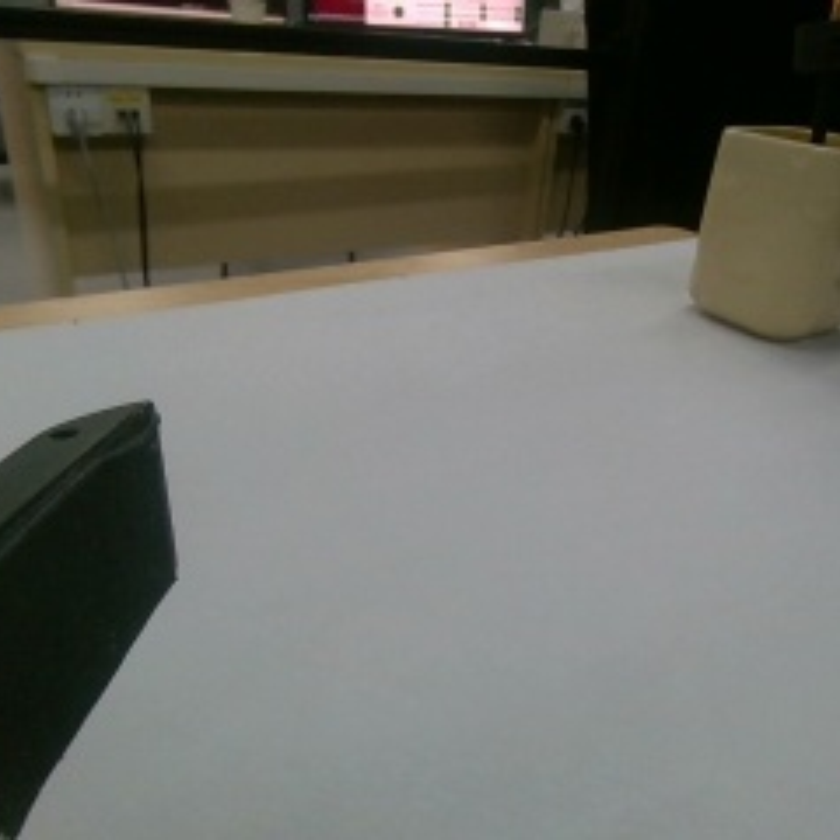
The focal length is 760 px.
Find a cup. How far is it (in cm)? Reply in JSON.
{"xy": [796, 204], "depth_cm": 41.2}
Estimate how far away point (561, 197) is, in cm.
199.1
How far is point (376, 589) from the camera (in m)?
0.23
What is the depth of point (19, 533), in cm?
6.6
